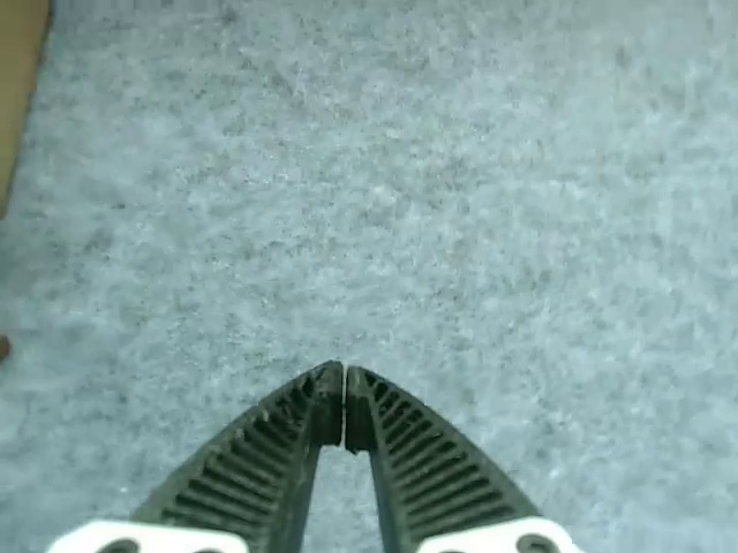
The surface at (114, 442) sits 15.3 cm from the camera.
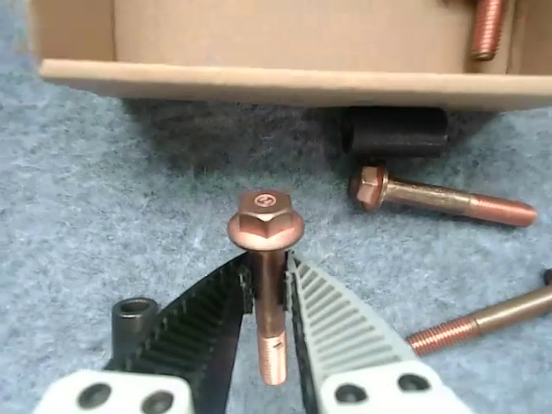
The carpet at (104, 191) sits 15.7 cm from the camera.
